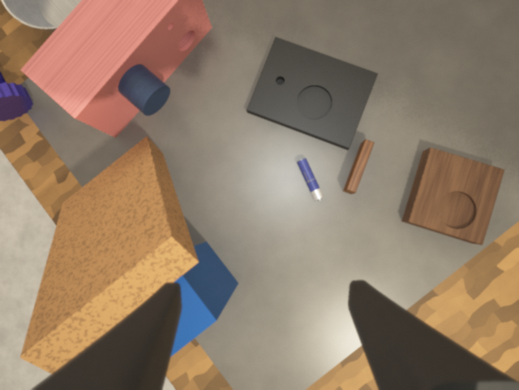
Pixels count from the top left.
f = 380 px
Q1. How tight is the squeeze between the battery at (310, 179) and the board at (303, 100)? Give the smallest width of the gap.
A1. 2.4 centimetres

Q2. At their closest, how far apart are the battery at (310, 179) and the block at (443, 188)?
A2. 8.2 centimetres

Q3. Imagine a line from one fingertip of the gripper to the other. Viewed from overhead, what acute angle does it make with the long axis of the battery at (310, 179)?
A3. 66°

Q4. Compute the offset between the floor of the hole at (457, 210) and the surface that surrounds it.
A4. 0.5 centimetres

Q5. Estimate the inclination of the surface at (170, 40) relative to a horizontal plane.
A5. 90°

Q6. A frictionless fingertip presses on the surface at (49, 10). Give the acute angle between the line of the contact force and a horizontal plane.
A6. 90°

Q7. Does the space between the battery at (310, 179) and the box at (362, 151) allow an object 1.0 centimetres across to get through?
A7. yep

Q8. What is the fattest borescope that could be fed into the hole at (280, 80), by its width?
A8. 0.9 centimetres

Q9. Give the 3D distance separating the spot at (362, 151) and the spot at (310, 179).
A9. 5.7 centimetres

